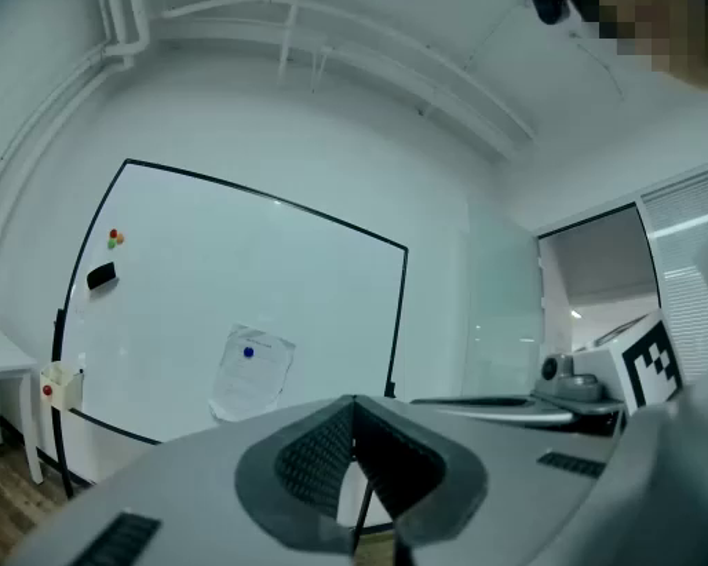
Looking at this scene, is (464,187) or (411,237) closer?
(411,237)

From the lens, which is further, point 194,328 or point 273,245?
point 273,245

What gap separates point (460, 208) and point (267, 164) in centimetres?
146.8

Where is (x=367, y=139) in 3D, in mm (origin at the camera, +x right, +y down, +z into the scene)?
(98, -1057, 1367)

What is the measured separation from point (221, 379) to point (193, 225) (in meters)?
0.478

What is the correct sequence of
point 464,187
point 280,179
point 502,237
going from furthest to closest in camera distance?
point 464,187 → point 502,237 → point 280,179

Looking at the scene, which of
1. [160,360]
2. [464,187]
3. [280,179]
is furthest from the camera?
[464,187]

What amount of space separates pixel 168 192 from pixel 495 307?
5.410ft

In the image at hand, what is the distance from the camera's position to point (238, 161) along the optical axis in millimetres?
1010

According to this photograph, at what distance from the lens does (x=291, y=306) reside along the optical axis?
638 mm

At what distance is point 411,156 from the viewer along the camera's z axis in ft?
4.895

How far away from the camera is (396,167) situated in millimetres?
1402

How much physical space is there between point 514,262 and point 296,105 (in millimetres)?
1915

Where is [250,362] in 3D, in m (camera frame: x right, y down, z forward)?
(-0.309, 0.236, 0.553)

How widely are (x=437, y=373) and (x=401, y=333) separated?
366 mm

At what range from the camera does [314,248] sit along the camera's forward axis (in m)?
0.703

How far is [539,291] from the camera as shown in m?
1.316

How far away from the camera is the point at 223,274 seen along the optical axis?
56.4 centimetres

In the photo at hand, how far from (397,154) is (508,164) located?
4.790ft

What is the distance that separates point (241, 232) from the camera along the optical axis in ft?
1.988

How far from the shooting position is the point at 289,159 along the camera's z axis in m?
1.123

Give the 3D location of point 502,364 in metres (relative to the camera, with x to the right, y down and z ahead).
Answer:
(0.919, 0.496, 1.080)

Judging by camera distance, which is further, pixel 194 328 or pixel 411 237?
pixel 411 237
